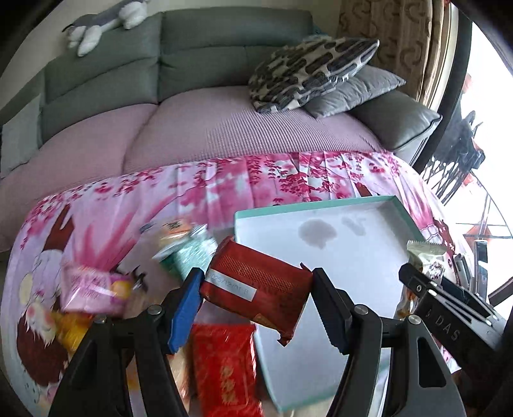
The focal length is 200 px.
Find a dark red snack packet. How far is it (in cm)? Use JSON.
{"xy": [260, 290], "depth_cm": 10.6}
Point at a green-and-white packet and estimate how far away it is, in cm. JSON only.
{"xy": [189, 253], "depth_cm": 17.1}
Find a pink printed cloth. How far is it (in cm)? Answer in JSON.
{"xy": [256, 186], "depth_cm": 31.6}
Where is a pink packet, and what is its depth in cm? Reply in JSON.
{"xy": [93, 289], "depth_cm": 13.6}
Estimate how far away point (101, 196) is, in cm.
28.3
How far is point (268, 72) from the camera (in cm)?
47.2
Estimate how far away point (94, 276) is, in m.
0.146
